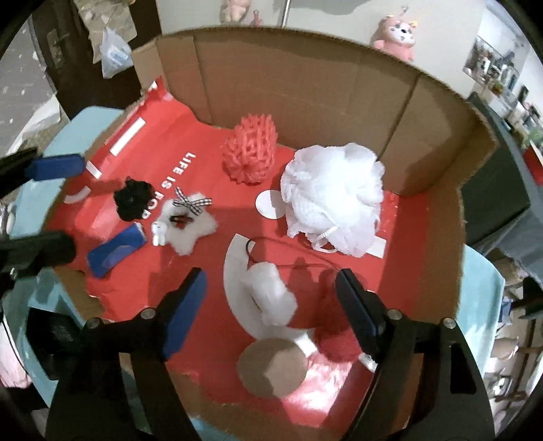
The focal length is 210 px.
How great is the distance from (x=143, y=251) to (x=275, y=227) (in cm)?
13.2

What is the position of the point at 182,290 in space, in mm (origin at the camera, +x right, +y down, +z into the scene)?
(-40, 35, 87)

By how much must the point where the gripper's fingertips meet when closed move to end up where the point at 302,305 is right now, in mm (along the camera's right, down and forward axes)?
(26, 36, 31)

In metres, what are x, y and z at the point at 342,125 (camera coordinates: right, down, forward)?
(0.069, -0.086, 0.176)

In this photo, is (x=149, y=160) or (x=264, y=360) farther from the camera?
(x=149, y=160)

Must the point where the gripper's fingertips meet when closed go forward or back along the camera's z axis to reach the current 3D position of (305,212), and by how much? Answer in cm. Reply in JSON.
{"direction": "forward", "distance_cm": 2.0}

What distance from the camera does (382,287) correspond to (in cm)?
16.5

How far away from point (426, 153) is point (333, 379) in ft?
0.706

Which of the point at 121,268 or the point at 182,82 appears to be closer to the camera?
the point at 121,268

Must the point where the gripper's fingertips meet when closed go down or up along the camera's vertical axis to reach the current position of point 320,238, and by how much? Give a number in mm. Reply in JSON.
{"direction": "up", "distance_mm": 20}

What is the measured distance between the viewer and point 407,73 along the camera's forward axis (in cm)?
10.3

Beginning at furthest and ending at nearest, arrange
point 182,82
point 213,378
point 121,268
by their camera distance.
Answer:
point 182,82
point 121,268
point 213,378

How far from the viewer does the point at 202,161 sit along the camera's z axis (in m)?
0.230

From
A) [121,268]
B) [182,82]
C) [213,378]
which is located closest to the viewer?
[213,378]

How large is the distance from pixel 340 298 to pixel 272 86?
187mm

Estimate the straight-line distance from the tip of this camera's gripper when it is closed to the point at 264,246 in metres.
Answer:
0.055

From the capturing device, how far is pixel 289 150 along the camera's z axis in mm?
233

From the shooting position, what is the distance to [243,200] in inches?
8.01

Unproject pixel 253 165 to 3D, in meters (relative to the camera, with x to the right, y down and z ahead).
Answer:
(-0.014, -0.044, 0.174)

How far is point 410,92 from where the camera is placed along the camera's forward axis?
11.5 cm

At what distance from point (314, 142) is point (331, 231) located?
11.0 cm

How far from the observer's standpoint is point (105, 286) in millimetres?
155

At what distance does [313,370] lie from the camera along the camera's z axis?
0.134 metres

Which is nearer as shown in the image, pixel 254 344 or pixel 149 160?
pixel 254 344

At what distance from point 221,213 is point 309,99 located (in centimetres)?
13.6

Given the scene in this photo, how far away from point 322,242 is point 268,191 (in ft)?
0.245

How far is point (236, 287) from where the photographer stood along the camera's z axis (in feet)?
0.543
